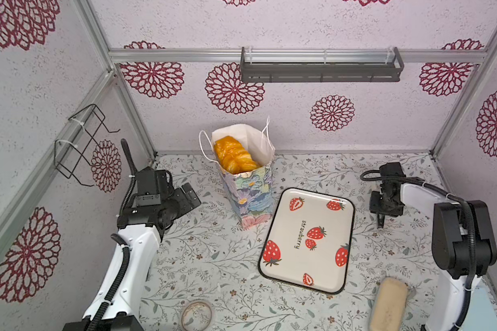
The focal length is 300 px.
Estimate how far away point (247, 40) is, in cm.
92.5
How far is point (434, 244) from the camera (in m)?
0.595
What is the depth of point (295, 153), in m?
1.260
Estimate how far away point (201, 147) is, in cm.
78.9
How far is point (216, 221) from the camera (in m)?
1.039
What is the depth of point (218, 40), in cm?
92.5
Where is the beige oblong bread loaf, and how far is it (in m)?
(390, 298), 0.838 m
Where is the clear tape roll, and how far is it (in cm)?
(198, 314), 84.3 cm
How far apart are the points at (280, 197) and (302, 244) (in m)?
0.194
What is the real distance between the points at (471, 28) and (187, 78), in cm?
90.5
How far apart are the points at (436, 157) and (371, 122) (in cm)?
34.7
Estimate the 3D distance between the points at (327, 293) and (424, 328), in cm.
26.4
